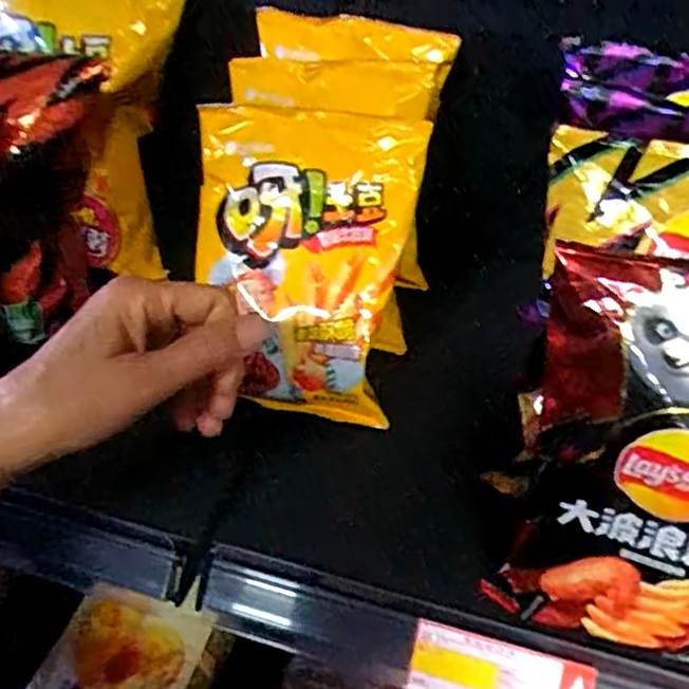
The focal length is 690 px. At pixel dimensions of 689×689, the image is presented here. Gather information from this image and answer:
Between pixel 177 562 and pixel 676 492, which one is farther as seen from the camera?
pixel 177 562

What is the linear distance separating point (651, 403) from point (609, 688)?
17.1cm

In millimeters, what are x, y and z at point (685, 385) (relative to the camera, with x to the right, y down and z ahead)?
(142, 17, 289)

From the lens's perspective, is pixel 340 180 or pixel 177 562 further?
pixel 340 180

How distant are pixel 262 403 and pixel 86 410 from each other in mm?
208

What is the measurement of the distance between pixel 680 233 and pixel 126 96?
0.457 meters

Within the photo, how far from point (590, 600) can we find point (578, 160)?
0.218m

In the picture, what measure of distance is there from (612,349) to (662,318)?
0.024 meters

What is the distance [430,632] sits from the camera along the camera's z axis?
1.258ft

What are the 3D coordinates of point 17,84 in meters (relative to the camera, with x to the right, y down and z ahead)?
(-0.198, -0.158, 0.419)

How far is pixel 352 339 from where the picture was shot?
1.515 ft

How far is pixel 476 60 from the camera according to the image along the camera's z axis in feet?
1.684

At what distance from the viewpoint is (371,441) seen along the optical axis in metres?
0.545

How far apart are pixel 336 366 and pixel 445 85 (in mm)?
227

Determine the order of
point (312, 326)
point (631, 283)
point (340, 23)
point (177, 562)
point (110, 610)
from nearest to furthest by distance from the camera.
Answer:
point (631, 283) < point (177, 562) < point (312, 326) < point (340, 23) < point (110, 610)

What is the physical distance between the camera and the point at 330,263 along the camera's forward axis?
0.471 metres

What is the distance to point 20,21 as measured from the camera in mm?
515

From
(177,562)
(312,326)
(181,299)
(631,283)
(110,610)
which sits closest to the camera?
(631,283)

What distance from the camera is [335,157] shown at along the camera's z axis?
1.542ft

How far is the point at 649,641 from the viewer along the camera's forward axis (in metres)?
0.342

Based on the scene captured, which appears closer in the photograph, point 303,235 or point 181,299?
point 181,299

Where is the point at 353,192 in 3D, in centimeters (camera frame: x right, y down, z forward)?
(0.6, -10.3, 47.3)

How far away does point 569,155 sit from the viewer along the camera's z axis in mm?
346
